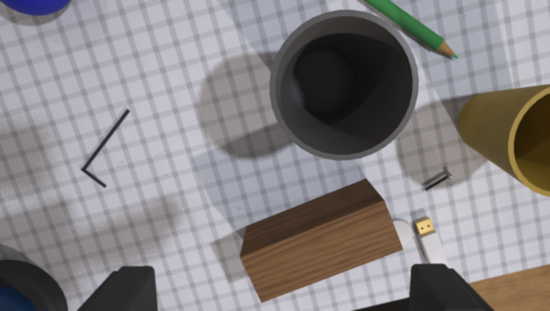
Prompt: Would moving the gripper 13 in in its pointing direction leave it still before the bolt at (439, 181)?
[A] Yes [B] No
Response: B

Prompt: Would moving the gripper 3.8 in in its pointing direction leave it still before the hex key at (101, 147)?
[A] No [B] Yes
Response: B

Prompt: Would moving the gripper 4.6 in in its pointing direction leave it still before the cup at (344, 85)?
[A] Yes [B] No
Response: A

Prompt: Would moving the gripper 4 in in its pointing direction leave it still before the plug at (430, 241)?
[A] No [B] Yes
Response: B

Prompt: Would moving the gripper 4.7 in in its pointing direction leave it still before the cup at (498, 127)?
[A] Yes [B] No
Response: A

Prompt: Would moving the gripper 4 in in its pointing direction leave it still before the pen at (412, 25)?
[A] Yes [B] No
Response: A

